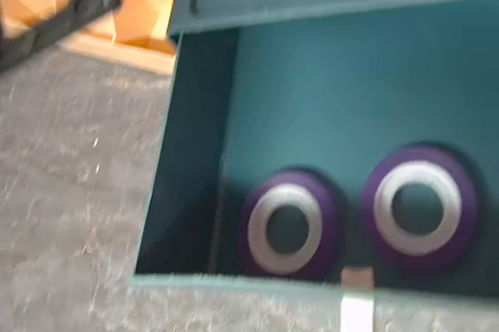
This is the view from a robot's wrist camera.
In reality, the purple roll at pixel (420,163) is 55 mm wide.
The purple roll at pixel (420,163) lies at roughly 238 mm from the camera.
